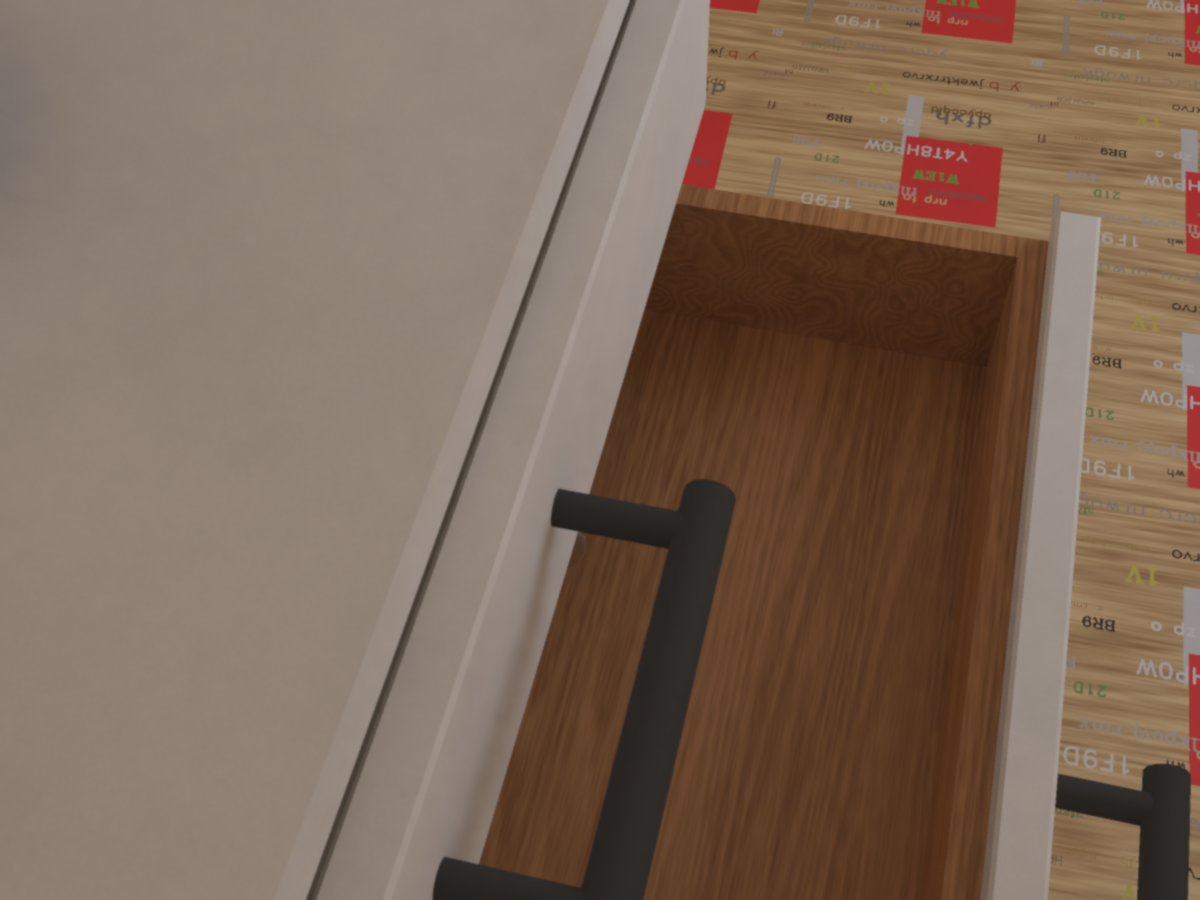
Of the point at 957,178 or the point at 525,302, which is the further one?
the point at 957,178

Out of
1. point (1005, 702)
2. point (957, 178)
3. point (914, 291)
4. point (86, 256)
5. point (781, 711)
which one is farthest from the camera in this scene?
point (957, 178)

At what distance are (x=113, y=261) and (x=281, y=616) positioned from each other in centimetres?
8.8

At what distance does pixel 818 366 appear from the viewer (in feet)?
1.57

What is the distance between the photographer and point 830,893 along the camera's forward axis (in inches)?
15.01

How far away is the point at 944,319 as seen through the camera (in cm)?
46.4

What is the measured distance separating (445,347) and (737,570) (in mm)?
176

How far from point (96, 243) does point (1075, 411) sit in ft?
0.78

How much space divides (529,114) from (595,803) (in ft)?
0.58

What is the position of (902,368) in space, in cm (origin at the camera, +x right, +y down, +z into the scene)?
(9.3, -2.5, 47.7)

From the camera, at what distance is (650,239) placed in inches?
14.89

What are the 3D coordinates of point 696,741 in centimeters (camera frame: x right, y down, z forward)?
(2.5, 7.6, 40.6)

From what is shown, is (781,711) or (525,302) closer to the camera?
(525,302)

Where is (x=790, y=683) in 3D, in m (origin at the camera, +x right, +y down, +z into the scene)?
(0.051, 0.062, 0.415)

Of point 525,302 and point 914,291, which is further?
point 914,291

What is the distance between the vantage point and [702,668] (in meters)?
0.42

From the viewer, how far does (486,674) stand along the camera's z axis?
280mm

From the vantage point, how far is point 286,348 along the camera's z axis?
28.2 centimetres

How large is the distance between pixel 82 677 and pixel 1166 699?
0.56 m

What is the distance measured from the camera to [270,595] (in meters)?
0.25

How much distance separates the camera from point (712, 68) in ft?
3.10

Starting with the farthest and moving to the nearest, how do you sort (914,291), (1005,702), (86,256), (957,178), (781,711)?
(957,178) → (914,291) → (781,711) → (1005,702) → (86,256)

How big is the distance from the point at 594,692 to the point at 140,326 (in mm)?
176
